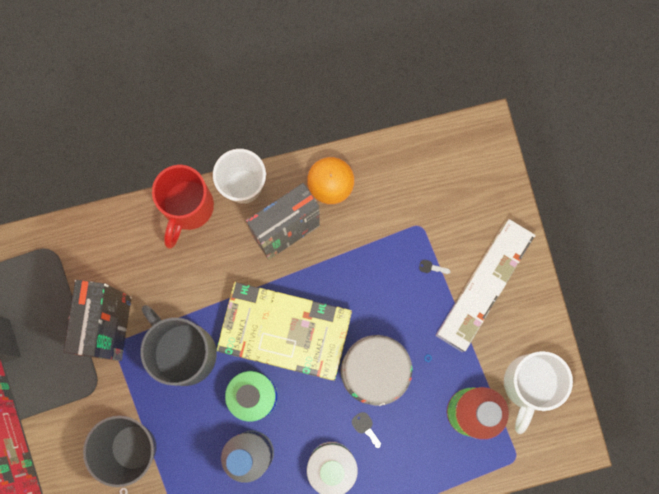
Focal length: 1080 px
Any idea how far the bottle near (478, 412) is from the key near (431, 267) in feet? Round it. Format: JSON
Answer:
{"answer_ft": 1}
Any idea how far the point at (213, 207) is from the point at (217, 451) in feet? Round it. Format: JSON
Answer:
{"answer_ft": 1}
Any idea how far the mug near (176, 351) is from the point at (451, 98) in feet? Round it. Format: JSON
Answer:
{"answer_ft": 3}
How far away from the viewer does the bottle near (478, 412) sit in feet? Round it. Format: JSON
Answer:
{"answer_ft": 4}
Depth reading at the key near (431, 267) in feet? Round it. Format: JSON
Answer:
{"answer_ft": 5}
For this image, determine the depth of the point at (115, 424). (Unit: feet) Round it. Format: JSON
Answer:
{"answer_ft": 5}
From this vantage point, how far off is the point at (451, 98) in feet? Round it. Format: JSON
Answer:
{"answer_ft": 7}
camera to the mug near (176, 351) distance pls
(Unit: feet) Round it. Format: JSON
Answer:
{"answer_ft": 5}
